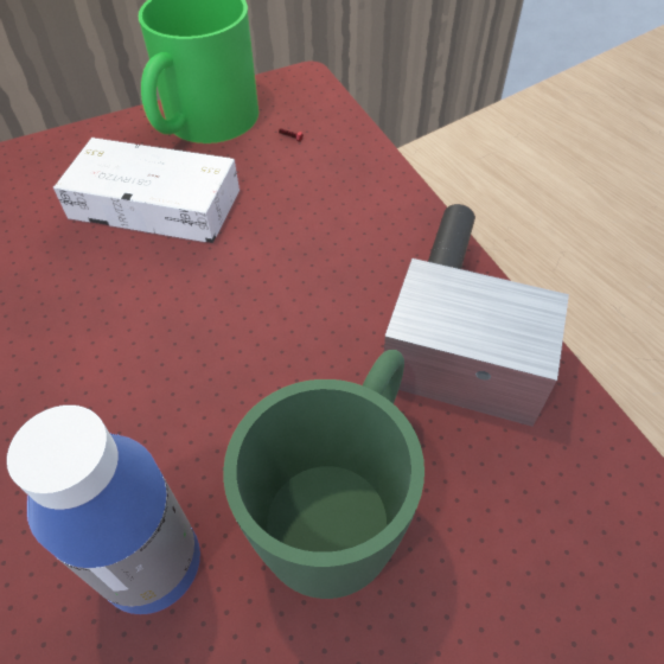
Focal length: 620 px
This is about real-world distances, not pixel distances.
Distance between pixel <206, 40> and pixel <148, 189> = 10.7cm
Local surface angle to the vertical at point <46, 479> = 90 deg
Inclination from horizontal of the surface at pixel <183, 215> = 89 deg
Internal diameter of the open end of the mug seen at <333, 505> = 6.7cm
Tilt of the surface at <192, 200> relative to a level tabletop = 0 deg
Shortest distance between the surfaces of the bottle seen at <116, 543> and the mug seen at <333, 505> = 2.2cm
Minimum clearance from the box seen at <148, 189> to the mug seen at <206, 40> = 1.7cm
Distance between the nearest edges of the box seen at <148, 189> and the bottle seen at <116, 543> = 18.1cm
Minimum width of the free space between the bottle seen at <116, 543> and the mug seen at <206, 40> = 26.6cm
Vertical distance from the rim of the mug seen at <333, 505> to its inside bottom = 6.3cm
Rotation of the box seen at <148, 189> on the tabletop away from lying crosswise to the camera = 14 deg
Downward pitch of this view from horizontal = 53 deg
